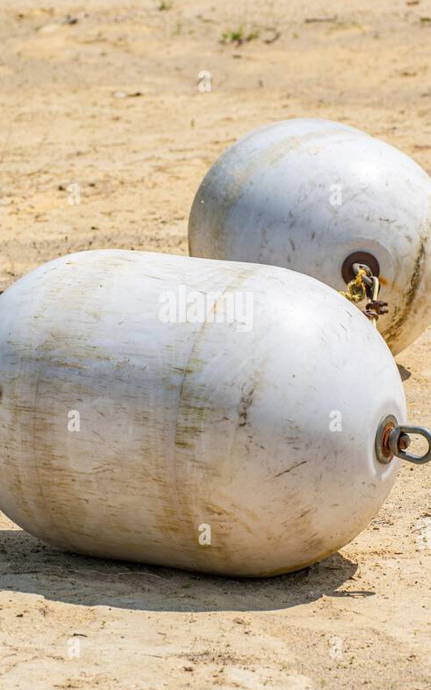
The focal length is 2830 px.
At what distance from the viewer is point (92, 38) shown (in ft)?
96.2

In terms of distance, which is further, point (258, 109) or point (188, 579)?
point (258, 109)

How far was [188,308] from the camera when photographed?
10578mm

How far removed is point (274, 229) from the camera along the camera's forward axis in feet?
49.1

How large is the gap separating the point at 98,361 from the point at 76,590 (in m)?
1.00

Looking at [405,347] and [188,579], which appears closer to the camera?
[188,579]

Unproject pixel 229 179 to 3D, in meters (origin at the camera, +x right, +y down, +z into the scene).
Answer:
(0.08, -0.91, 15.55)

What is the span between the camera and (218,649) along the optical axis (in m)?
9.93

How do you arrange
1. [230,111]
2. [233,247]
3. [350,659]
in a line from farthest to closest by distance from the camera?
1. [230,111]
2. [233,247]
3. [350,659]

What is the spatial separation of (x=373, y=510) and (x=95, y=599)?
3.76 ft

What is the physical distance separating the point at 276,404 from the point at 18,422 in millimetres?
1082

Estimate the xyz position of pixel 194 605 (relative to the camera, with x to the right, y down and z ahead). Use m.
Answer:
(-0.08, 0.98, 10.65)

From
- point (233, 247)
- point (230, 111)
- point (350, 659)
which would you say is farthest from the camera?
point (230, 111)

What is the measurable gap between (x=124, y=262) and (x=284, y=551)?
1356mm

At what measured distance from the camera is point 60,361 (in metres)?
10.6

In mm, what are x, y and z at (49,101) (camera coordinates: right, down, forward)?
(-1578, -2315, 26858)

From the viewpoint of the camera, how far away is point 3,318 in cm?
1110

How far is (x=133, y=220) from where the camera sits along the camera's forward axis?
71.6ft

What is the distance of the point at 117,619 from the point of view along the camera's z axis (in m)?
10.3

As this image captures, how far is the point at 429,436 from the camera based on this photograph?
10963 millimetres

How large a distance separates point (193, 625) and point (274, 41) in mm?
18902

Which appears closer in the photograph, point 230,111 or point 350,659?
point 350,659

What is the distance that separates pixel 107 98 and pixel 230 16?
340 cm
